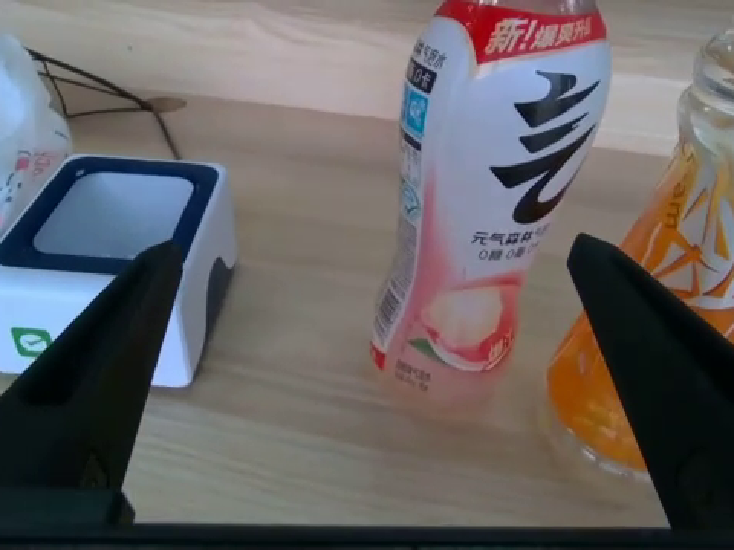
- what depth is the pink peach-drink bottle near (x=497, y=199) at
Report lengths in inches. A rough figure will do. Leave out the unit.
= 6
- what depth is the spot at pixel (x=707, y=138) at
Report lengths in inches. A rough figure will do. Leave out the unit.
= 6
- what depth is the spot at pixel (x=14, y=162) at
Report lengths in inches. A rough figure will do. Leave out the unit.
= 12
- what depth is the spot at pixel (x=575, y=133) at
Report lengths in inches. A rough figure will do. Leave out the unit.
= 6
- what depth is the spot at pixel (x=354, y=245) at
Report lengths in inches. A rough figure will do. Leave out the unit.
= 14
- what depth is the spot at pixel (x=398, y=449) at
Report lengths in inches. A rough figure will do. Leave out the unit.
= 9
